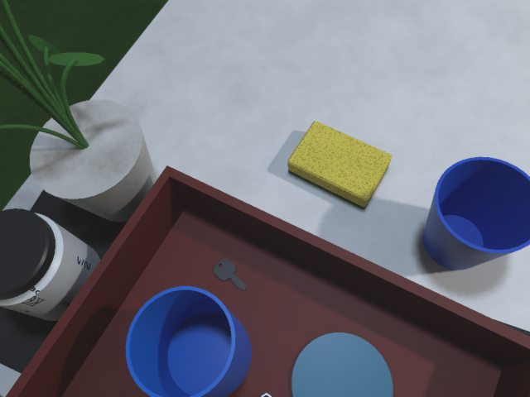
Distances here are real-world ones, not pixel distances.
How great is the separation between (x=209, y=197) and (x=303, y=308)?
5.83 inches

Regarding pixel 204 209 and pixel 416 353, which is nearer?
pixel 416 353

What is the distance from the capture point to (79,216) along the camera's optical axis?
1.695 feet

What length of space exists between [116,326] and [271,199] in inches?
8.47

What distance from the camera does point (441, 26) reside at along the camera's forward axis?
0.59m

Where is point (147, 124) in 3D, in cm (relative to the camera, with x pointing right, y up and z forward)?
(-15.2, 9.6, 56.4)

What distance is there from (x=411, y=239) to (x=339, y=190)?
0.09 m

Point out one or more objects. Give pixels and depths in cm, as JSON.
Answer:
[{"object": "cup", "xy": [478, 213], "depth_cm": 45.2}, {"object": "sponge", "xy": [339, 164], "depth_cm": 48.4}]

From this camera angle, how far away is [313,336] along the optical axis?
43.4cm

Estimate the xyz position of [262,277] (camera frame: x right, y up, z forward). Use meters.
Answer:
(-0.002, -0.084, 0.463)

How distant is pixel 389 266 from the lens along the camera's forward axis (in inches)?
18.09

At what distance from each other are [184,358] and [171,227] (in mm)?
143

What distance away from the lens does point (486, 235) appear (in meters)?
0.45

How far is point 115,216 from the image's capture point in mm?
481

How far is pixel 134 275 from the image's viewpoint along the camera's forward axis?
0.46 metres

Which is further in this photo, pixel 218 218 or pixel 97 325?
pixel 218 218

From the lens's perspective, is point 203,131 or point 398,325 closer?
point 398,325

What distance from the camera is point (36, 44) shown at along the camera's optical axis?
0.38 metres
